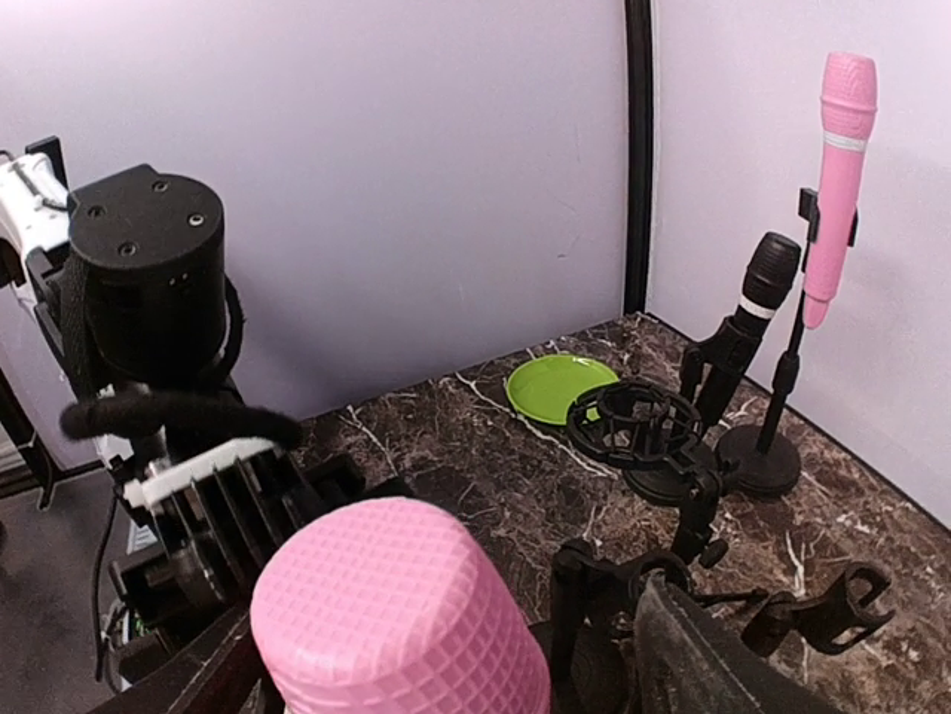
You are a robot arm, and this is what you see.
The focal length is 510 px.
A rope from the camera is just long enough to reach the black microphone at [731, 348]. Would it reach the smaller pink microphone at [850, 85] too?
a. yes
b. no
a. yes
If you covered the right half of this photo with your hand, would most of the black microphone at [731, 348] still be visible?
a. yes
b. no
b. no
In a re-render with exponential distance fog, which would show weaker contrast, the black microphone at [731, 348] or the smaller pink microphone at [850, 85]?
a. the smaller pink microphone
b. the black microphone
b. the black microphone
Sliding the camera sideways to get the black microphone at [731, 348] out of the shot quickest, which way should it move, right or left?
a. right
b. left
b. left
